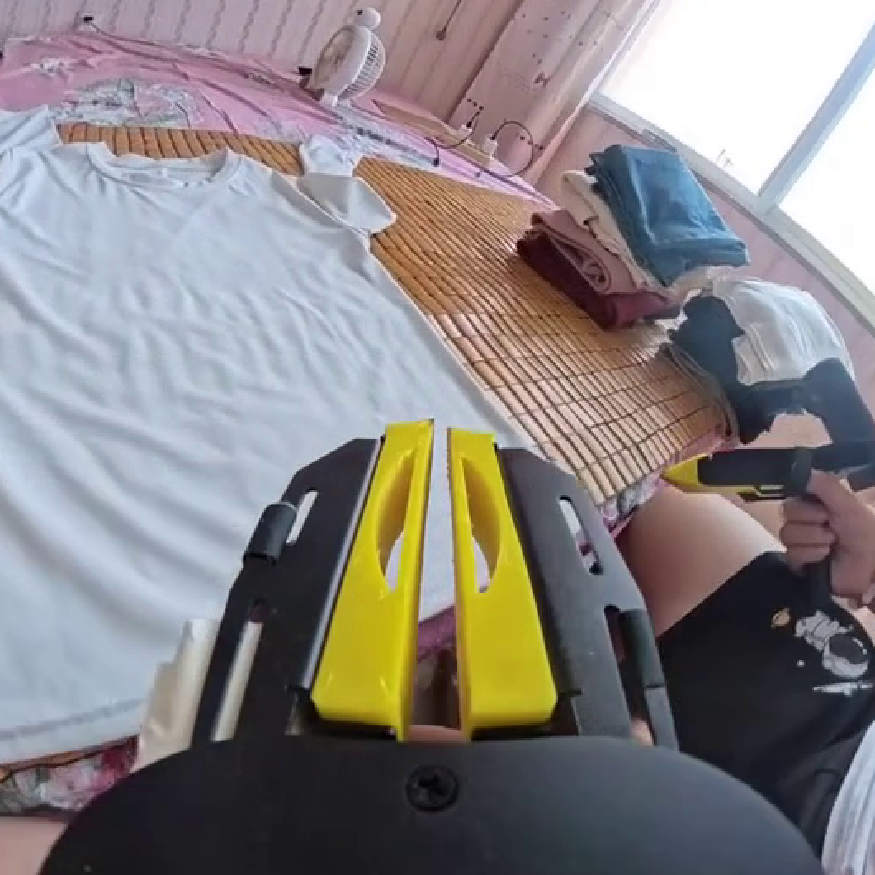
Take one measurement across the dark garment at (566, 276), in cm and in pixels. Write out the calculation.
Physical size ≈ 32.9 cm
Opposite edges: (517, 250), (647, 319)
Size in the image = √((647 − 517)² + (319 − 250)²) = 147 px
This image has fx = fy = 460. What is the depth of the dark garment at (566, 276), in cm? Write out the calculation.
Distance = focal length × physical size ÷ size in the image = 460 × 32.9 ÷ 147 = 103.0 cm
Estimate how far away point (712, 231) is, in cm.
89.8
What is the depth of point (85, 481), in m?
0.263
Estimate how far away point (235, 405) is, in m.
0.377
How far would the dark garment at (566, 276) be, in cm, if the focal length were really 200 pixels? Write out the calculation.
Distance = focal length × physical size ÷ size in the image = 200 × 32.9 ÷ 147 = 44.8 cm
